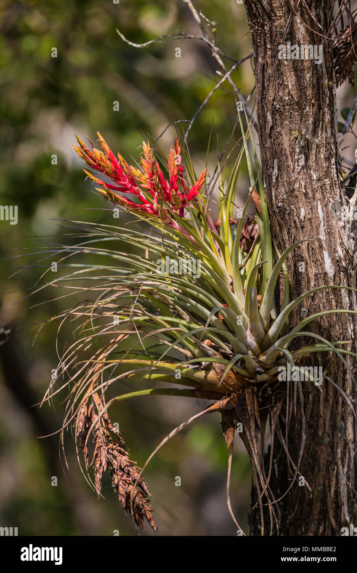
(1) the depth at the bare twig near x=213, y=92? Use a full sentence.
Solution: The image puts the bare twig near x=213, y=92 at a depth of 31.2 inches.
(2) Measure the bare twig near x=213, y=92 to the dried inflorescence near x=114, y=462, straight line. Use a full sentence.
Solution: The segment joining the bare twig near x=213, y=92 and the dried inflorescence near x=114, y=462 has a length of 19.9 inches.
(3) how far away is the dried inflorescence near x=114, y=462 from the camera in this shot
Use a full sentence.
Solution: The camera sees the dried inflorescence near x=114, y=462 at a depth of 29.7 inches.
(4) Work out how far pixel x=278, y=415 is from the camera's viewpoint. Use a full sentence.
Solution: Measured from the camera, pixel x=278, y=415 is 30.2 inches away.
